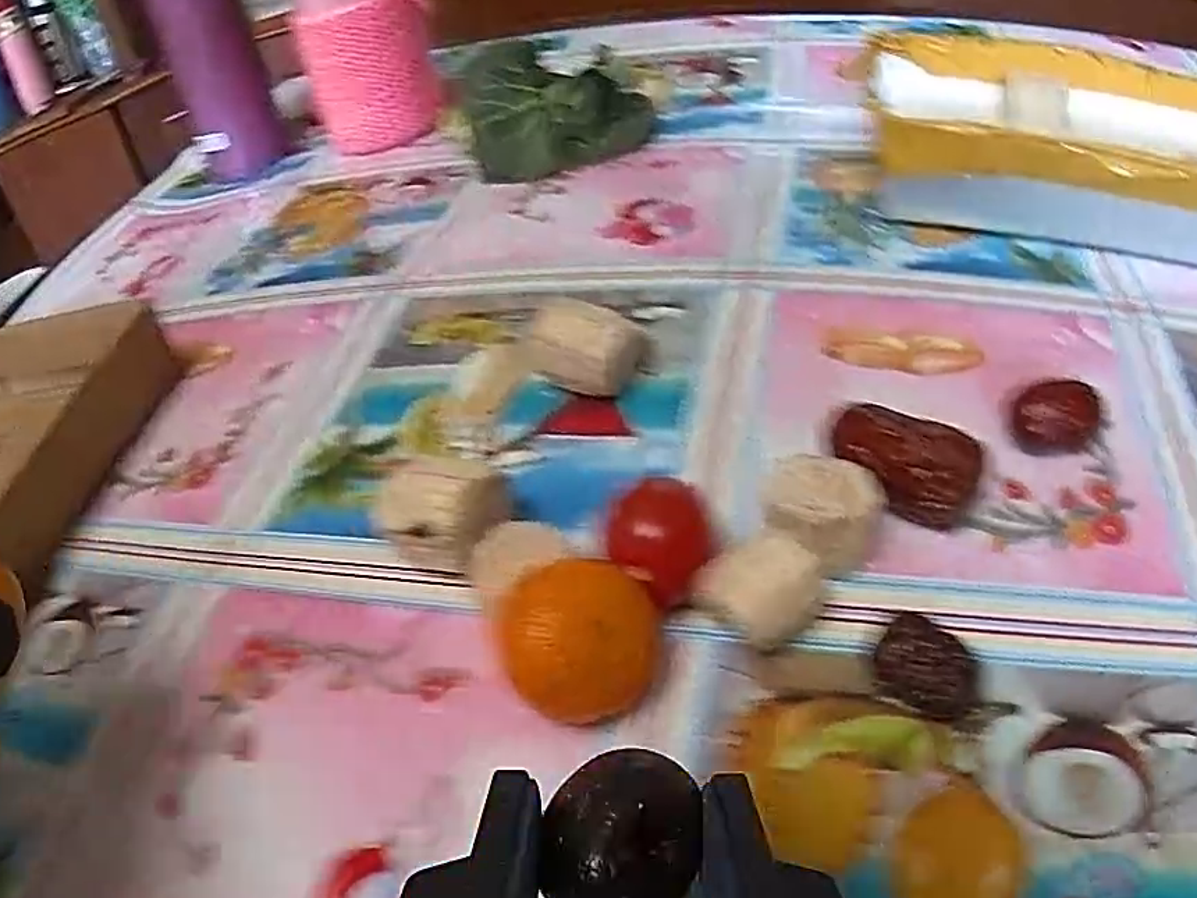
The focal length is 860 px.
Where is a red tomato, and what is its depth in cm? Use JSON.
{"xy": [657, 526], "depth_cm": 19.2}
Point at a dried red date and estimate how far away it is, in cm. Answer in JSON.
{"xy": [927, 464], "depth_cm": 19.9}
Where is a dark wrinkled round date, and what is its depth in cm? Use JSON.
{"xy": [919, 666], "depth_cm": 17.1}
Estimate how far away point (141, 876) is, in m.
0.177
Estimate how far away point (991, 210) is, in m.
0.293
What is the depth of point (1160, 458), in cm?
21.4
